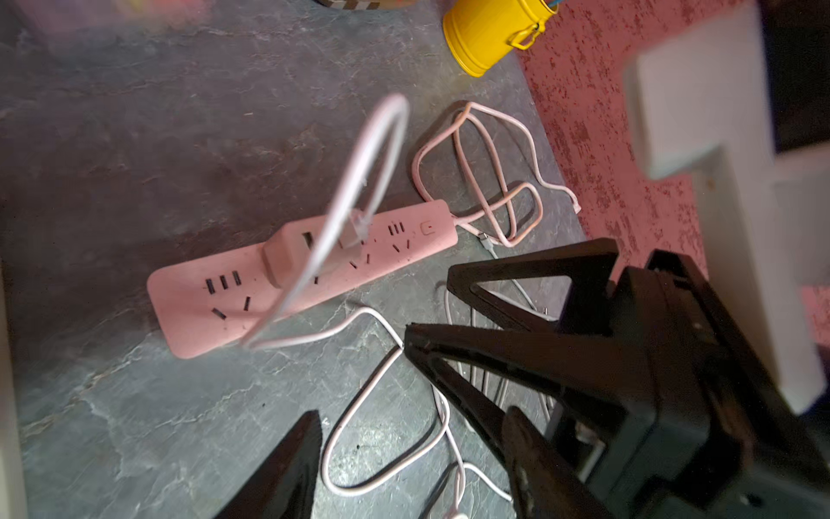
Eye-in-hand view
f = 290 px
From the hand's current position, the pink power strip at (211, 294) is to the left.
Looking down the gripper's axis, the fingertips are behind the pink power strip at (211, 294) by 66 mm.
